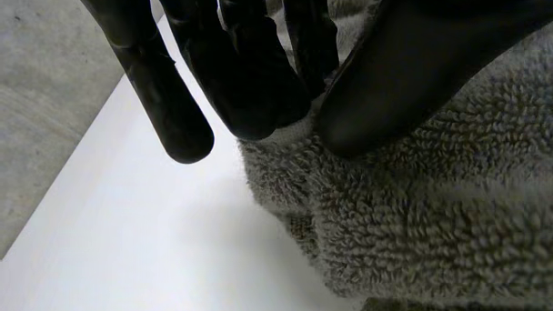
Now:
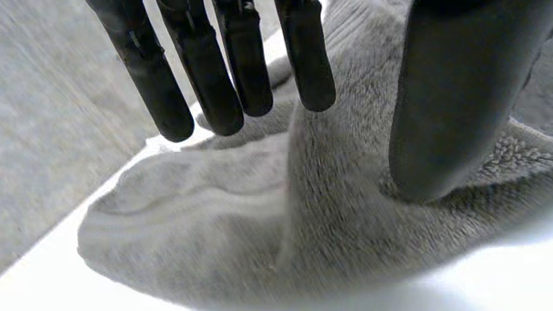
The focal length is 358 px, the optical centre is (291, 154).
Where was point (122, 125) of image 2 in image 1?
[54, 105]
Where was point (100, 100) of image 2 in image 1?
[14, 79]
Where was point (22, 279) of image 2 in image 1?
out of view
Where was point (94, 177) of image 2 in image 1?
[40, 175]
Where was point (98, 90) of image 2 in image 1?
[6, 66]
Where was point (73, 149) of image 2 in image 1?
[0, 149]
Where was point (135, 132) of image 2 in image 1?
[72, 109]
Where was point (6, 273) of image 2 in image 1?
out of view
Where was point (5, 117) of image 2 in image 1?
out of view
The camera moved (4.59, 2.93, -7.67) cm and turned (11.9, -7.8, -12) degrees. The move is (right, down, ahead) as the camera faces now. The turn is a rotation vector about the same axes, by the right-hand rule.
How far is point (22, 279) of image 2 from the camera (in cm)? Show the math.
Match in image 1: out of view, so can't triangulate
Depth ≈ 46.2 cm
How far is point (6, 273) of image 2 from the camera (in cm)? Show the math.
Match in image 1: out of view, so can't triangulate
Depth ≈ 51.1 cm
